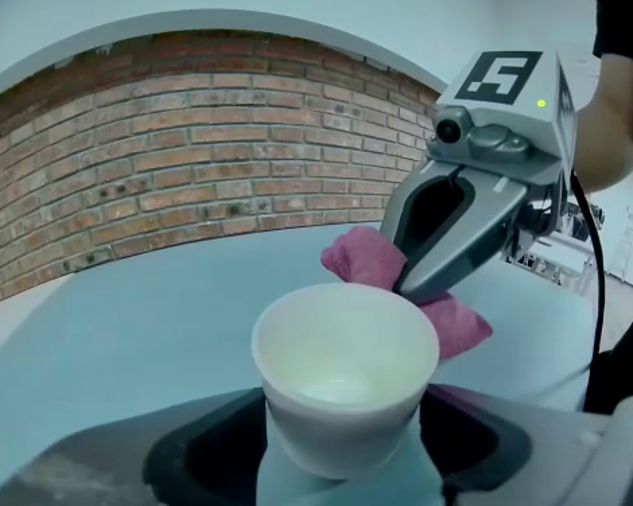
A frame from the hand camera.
Compare the depth of the spot at column 446, row 253 and the spot at column 478, row 300. Which is farther? spot at column 478, row 300
How far are the mug at column 341, row 380 and the spot at column 478, row 300 from each other? Measure in cm. Round it. Number only. 28
Please tell me the depth of the mug at column 341, row 380 as seen from the camera. Measure in cm. Round it. Number only. 10
How far is the spot at column 210, row 417 from me, looking through this camera? Measure in cm. Round it. Number only. 6
Is the spot at column 217, row 351 nearer the camera than the spot at column 340, row 320, or is it the reverse? spot at column 340, row 320
How far is the spot at column 217, row 351 located from the spot at column 210, row 417? Measure in cm. Round it. Number only. 15
Tell me how far into the scene the spot at column 408, row 307 sits, measured from the camera. Measure in cm. Round it. Number only. 10
